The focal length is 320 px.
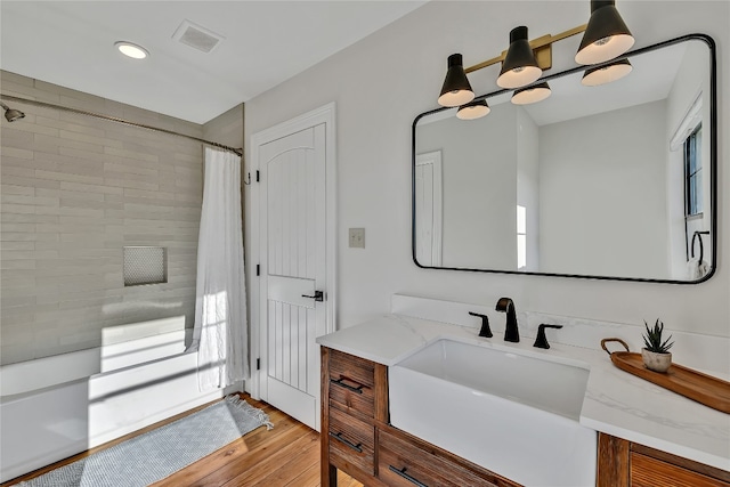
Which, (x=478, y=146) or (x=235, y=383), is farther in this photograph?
(x=235, y=383)

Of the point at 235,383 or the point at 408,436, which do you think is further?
the point at 235,383

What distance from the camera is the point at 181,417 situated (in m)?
2.35

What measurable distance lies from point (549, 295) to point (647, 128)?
2.20 feet

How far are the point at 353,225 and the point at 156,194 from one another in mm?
2216

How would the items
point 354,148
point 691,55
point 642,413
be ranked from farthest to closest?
point 354,148 → point 691,55 → point 642,413

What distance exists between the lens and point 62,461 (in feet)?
6.24

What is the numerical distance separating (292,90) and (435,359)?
2037mm

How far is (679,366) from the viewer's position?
956mm

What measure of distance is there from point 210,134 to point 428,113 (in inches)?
99.6

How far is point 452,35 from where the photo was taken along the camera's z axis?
5.05ft

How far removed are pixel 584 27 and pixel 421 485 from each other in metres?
1.65

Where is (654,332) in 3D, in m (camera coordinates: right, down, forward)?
(0.89, 0.27, 0.99)

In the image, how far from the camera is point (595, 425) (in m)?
0.73

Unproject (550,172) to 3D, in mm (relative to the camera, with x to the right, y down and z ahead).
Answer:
(734, -280, 1274)

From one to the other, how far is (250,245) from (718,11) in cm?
277

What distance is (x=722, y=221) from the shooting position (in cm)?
99

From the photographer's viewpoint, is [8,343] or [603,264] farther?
[8,343]

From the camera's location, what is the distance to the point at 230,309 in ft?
8.39

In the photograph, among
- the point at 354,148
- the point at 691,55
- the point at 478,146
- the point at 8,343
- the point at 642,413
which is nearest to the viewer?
the point at 642,413

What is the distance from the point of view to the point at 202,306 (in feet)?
8.11

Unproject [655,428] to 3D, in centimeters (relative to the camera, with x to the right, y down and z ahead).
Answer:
(64, 40, 71)

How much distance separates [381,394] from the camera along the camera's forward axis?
1.18 m
